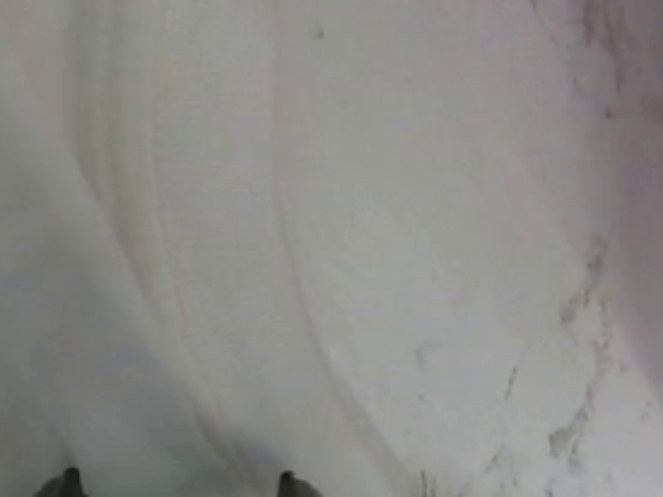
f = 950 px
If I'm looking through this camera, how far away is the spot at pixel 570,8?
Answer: about 172 millimeters
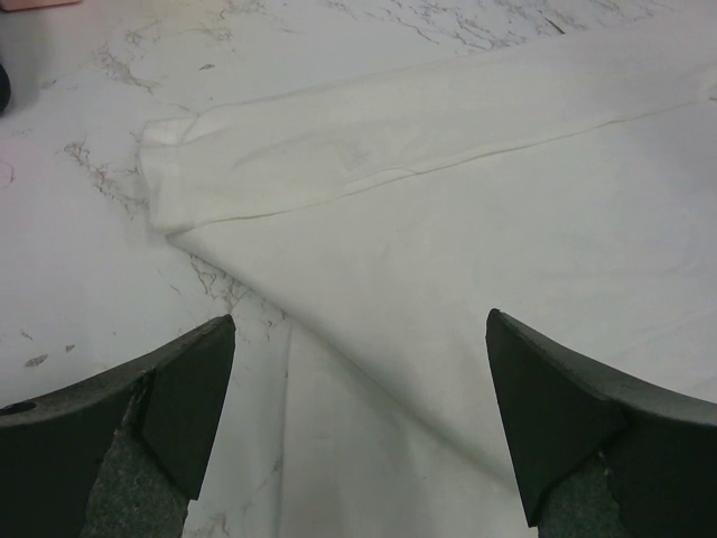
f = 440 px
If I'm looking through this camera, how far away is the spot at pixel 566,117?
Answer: about 316 millimeters
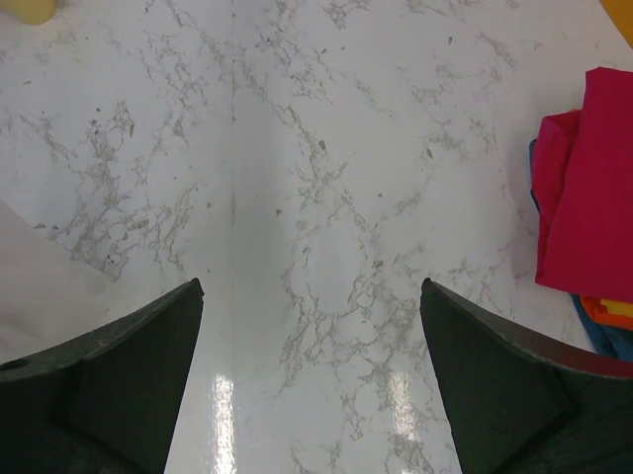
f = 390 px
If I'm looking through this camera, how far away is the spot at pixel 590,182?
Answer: about 347 millimeters
